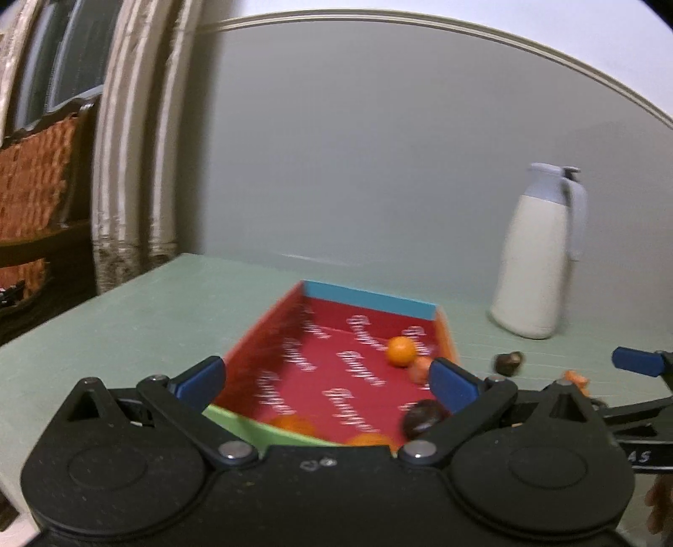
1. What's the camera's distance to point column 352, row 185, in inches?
22.2
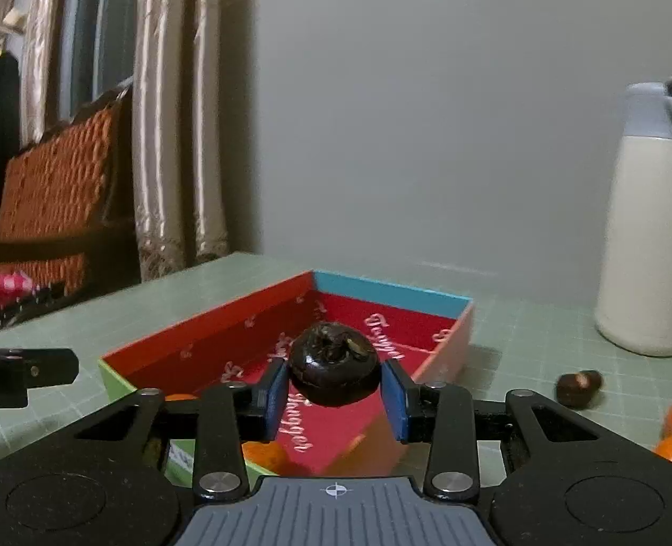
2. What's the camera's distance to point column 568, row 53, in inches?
15.7
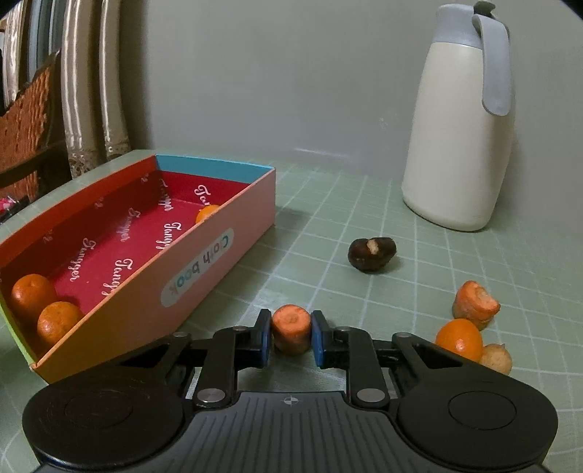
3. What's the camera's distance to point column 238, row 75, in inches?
16.9
